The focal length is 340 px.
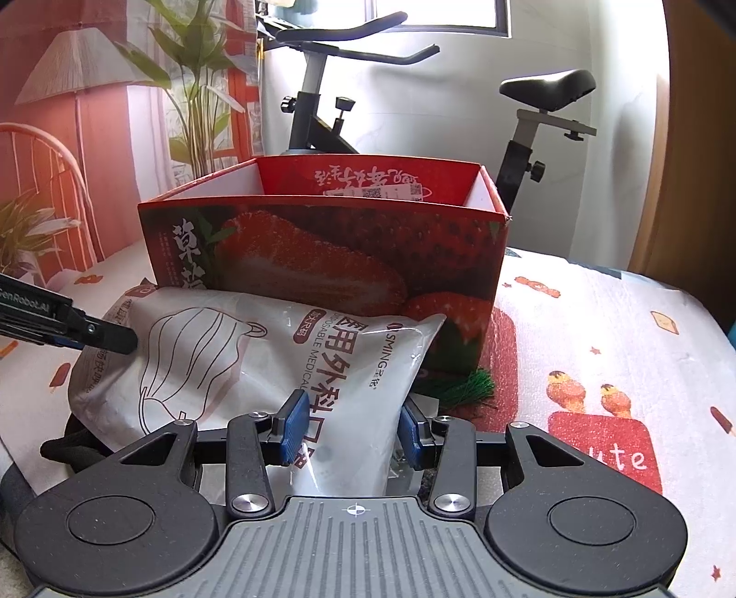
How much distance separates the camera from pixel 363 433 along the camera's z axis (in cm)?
13.9

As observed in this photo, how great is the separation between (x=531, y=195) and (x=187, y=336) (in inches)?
43.22

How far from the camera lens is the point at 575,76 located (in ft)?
1.49

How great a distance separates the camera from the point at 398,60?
2.705 feet

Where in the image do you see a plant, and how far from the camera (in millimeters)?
(198, 92), 552 millimeters

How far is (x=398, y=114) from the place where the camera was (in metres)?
0.98

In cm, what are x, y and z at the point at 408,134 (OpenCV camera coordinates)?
(18.0, -61.9, 100.5)

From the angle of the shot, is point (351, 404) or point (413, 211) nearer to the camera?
point (351, 404)

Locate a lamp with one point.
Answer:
(78,65)

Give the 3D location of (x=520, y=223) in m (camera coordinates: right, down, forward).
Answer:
(0.554, -0.324, 1.013)

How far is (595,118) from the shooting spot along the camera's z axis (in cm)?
67.0

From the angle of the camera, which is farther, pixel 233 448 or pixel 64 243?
pixel 64 243

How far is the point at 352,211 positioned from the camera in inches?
8.14

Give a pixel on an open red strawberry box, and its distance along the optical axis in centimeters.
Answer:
(331,258), 23.0 centimeters

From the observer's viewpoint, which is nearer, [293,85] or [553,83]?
[553,83]

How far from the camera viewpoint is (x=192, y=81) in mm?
526

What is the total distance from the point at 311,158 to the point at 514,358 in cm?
33.9

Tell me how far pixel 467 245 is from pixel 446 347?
8.0cm

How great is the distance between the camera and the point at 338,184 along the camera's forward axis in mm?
417

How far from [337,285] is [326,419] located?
0.11 metres

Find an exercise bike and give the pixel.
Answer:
(304, 117)
